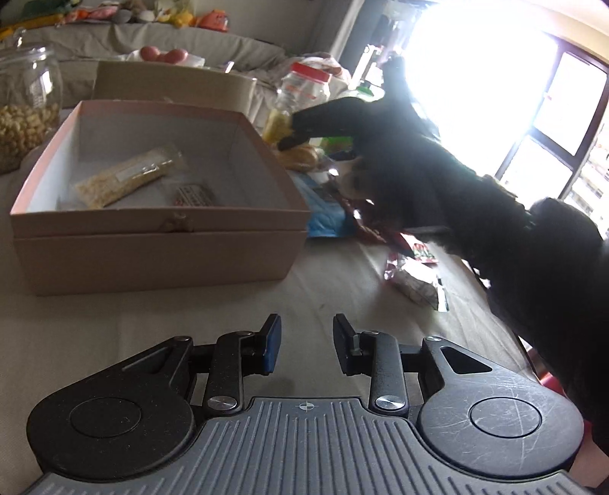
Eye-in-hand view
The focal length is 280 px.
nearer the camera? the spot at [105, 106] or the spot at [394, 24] the spot at [105, 106]
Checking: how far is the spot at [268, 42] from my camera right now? roughly 1.72m
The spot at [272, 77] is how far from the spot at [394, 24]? roughly 1.79m
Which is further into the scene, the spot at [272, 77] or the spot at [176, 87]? the spot at [272, 77]
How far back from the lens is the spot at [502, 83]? roughly 1.91m
